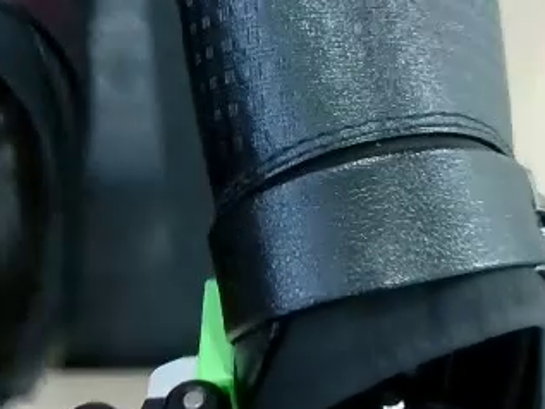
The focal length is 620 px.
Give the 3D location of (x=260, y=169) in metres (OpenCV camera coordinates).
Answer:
(-0.002, -0.006, 0.101)

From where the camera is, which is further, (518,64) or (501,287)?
(518,64)

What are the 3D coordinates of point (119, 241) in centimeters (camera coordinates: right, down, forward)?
(-6.3, 1.6, 25.3)

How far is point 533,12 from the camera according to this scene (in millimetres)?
417

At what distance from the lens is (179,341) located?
0.262 m

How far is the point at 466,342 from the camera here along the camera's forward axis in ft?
0.292

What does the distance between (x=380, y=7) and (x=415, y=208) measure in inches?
1.33

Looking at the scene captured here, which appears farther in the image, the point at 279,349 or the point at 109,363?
the point at 109,363

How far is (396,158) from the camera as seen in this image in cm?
9.3

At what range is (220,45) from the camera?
4.19 inches

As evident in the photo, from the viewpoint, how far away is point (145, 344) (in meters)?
0.259

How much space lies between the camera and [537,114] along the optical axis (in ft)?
1.327

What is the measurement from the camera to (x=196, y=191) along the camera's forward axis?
0.853ft

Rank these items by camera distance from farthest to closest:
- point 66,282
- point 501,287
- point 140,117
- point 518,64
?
1. point 518,64
2. point 140,117
3. point 66,282
4. point 501,287

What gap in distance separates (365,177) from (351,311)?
20 millimetres

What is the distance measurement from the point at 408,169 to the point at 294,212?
18 mm

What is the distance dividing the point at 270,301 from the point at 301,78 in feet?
0.117

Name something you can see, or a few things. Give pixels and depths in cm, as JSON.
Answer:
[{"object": "glossy black shoe", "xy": [341, 47], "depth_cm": 9.8}]
